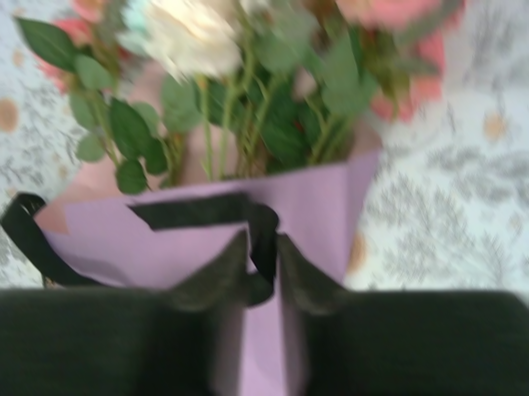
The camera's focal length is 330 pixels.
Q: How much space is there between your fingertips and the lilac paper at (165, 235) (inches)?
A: 5.8 inches.
